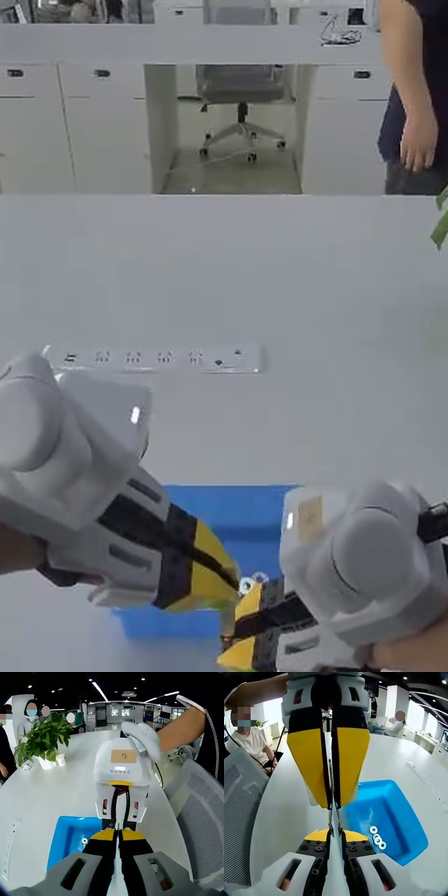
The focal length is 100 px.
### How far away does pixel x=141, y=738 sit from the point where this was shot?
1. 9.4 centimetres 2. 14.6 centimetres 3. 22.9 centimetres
1.

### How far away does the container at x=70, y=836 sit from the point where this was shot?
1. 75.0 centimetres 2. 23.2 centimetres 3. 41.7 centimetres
2.

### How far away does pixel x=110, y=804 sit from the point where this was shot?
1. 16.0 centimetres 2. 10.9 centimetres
1.

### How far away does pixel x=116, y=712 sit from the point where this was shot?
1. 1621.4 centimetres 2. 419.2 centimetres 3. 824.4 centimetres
2.

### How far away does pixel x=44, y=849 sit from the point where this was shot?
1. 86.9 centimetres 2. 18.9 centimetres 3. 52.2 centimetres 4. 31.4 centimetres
2.

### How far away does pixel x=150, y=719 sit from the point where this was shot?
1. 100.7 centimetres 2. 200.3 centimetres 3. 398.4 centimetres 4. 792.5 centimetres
3.

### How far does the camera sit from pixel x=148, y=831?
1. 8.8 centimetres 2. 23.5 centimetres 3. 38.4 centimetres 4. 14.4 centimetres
2.

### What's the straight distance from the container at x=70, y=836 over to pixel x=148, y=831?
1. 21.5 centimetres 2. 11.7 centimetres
1.

